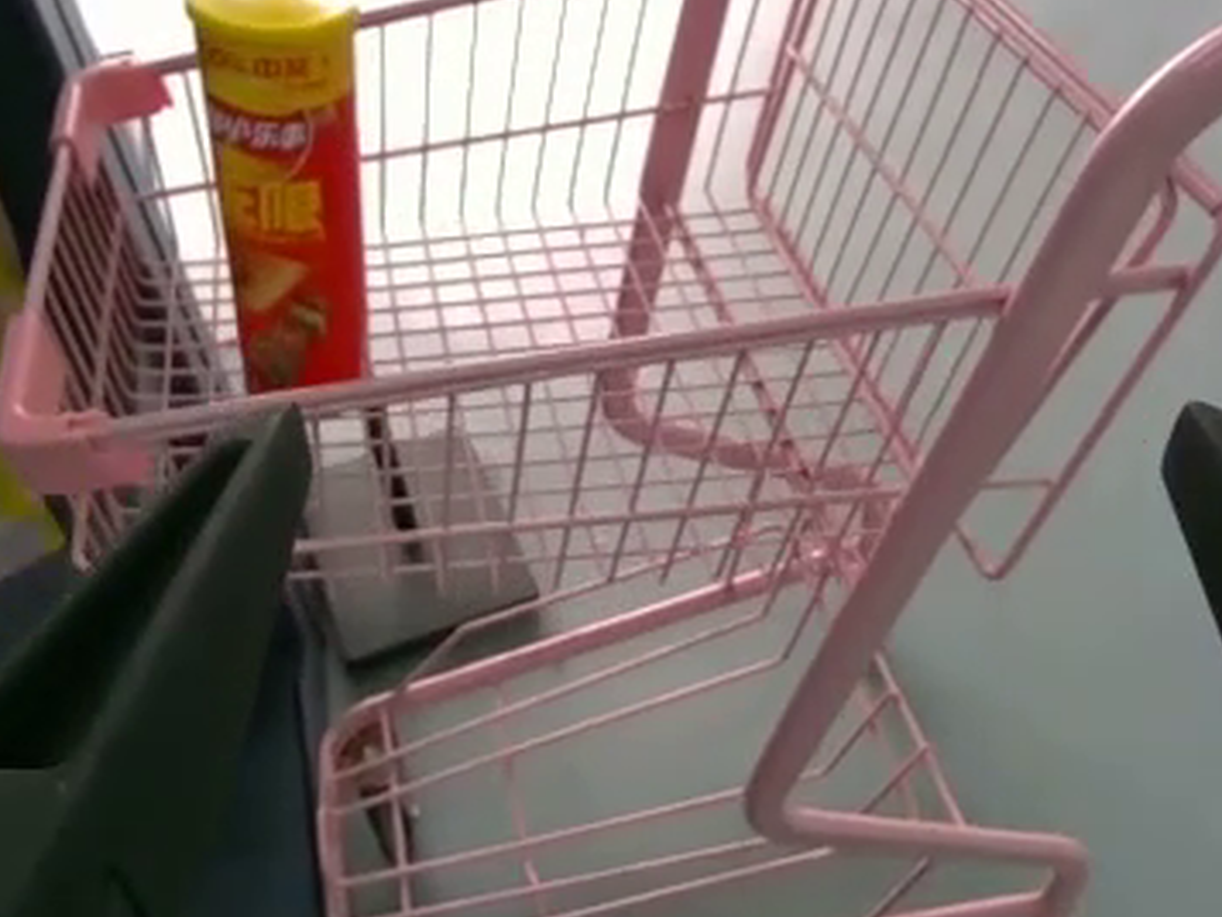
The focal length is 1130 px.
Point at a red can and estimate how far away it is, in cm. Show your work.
Location: (279, 180)
Endpoints: (217, 182), (359, 160)
Size in the image = √((359 − 217)² + (182 − 160)²) = 144 px
True size ≈ 6.2 cm
Depth = focal length × true size ÷ size in the image = 1130 × 6.2 ÷ 144 = 48.7 cm
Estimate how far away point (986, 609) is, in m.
1.244
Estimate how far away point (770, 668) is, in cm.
115.2
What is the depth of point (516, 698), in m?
1.131
